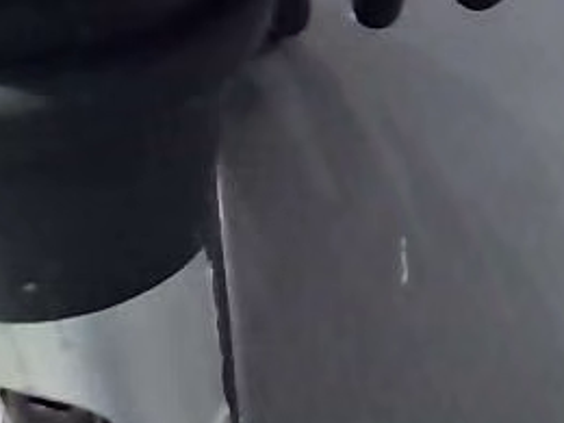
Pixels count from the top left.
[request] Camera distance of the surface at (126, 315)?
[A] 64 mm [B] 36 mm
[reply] A
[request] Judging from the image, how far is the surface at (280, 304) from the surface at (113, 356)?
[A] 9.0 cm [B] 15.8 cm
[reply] A
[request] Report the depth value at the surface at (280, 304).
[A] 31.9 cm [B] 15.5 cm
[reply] B
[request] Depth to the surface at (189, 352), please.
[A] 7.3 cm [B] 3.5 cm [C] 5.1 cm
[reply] A
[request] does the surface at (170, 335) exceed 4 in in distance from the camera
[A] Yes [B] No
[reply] B
